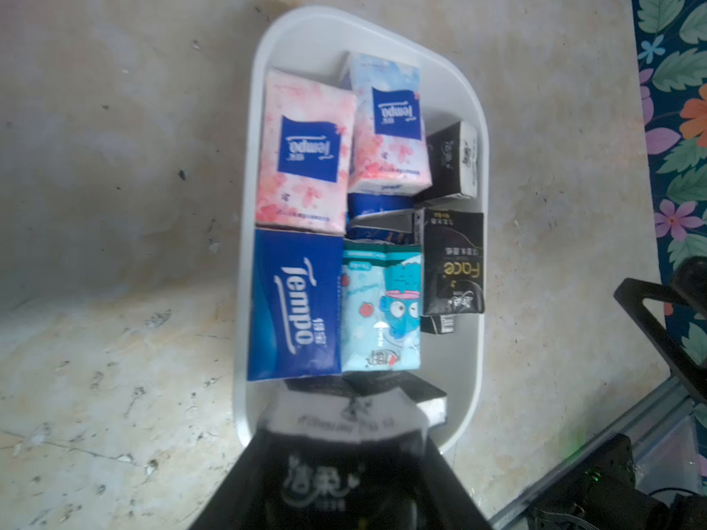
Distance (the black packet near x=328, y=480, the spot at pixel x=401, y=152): 17 cm.
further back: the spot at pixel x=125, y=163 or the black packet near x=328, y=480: The spot at pixel x=125, y=163.
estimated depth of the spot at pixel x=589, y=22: 41 cm.
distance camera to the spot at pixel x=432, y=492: 7 cm.
